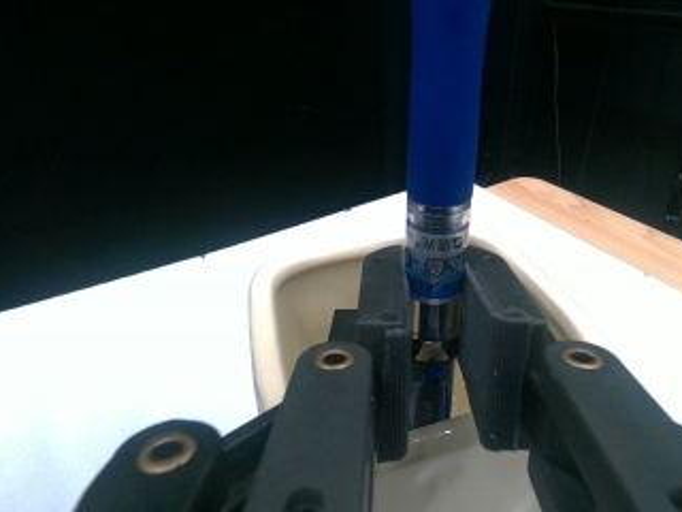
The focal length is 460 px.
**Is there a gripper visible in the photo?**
Yes, a dark gripper is visible at the bottom of the photo.

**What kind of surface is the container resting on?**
It is resting on a plain white surface.

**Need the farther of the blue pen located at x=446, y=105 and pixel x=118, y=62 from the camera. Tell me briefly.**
That would be pixel x=118, y=62.

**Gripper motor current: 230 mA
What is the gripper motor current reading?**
230 mA

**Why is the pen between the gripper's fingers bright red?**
The pen between the fingers is not red; it is blue.

